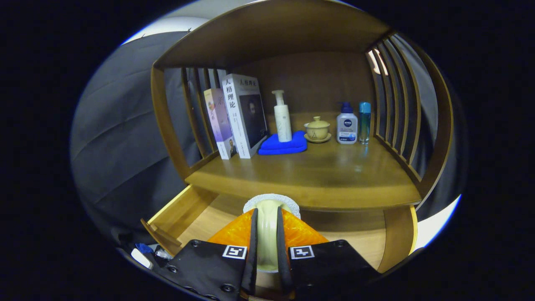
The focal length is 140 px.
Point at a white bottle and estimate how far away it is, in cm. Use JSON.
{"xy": [346, 119], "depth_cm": 32.7}
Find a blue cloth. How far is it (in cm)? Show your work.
Location: (272, 147)
Edge pixels: (260, 146), (306, 140)
Span in the image = sqrt((306 - 260)^2 + (146 - 140)^2) = 46 px
Real span ≈ 13.1 cm
Depth = focal length * real span / span in the image = 140 * 13.1 / 46 = 39.9 cm
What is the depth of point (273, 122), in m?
0.505
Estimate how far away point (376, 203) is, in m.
0.150
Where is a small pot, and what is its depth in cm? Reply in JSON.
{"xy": [316, 128], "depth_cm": 36.9}
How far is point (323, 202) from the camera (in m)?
0.188
